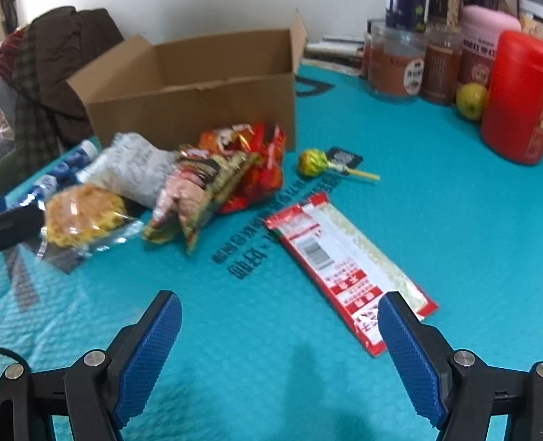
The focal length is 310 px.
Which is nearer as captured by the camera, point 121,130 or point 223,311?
point 223,311

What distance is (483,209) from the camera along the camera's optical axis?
239 mm

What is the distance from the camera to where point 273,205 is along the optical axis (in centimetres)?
26.5

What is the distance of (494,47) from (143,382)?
49.1 centimetres

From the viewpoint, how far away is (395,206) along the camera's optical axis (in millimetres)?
252

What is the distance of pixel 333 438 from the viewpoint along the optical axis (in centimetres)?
13.6

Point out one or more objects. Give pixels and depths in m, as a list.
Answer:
- wrapped waffle (85, 213): 0.236 m
- open cardboard box (195, 93): 0.263 m
- lollipop (315, 162): 0.272 m
- green fruit (471, 101): 0.328 m
- red canister (524, 98): 0.232 m
- white snack bag (130, 168): 0.248 m

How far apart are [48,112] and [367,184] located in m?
0.80

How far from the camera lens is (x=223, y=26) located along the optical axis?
0.70m

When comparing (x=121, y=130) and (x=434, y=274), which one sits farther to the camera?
(x=121, y=130)

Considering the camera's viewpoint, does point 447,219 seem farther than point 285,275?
Yes

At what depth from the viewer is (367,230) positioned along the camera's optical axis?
0.24 metres

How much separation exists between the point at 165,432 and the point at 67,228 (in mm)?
184

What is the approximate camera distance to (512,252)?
0.665ft

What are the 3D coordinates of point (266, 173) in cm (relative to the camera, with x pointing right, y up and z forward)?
(-0.4, 3.5, 23.0)

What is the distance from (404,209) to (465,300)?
9.7cm

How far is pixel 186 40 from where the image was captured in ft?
1.40

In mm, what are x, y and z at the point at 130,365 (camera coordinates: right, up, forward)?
(-38, -39, 71)
